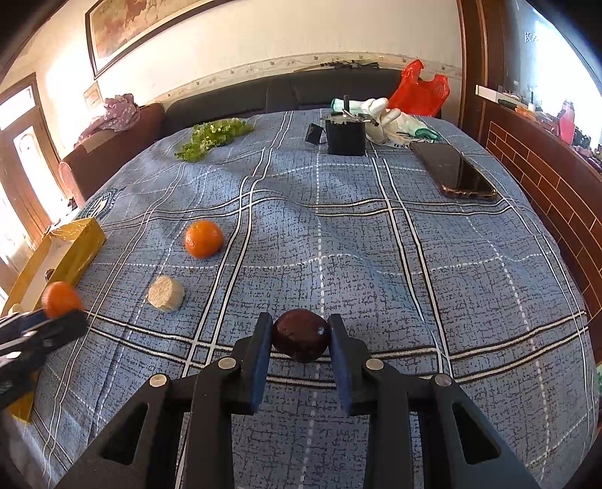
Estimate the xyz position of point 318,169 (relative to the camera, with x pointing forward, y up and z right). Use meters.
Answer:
(0.257, 0.106, 0.025)

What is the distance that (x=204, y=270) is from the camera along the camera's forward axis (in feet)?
0.620

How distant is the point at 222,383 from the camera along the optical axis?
0.067m

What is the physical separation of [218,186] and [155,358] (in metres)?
0.207

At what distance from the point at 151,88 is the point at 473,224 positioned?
2228mm

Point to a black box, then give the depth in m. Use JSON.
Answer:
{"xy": [345, 136], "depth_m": 0.276}

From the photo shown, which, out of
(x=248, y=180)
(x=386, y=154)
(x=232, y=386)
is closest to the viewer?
(x=232, y=386)

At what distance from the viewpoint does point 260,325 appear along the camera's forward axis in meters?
0.105

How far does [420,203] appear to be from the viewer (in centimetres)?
20.3

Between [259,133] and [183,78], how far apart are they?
1.568 m

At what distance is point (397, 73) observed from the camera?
3.075ft

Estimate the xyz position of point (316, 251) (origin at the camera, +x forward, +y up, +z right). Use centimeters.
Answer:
(16.9, 0.6, 1.4)

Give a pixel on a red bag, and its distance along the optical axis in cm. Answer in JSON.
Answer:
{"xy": [420, 92], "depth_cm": 69.0}

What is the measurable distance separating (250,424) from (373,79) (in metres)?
1.517

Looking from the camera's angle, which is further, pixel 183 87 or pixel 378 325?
pixel 183 87

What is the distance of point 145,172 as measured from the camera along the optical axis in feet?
1.303

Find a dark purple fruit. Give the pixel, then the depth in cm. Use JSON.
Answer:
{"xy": [300, 334], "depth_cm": 10.9}

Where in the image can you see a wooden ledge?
(546,181)

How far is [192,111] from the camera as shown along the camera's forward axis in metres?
1.224

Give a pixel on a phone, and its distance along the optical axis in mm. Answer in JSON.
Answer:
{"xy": [457, 171], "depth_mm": 219}

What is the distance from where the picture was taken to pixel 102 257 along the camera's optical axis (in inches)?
8.98

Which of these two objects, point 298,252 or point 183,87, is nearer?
point 298,252
